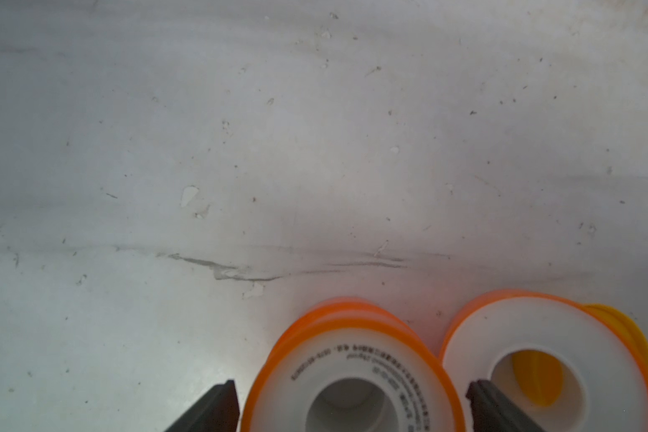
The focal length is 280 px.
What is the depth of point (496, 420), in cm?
8.2
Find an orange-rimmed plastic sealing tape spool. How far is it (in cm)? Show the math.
Position in the image: (333, 372)
Edge pixels: (248, 396), (458, 396)
Size in the image = 458 - 248 = 210 px
Actual size ≈ 6.8 cm
Distance = focal length × actual size / size in the image = 280 × 6.8 / 210 = 9.1 cm
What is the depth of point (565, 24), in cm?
16.0
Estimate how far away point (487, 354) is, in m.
0.113
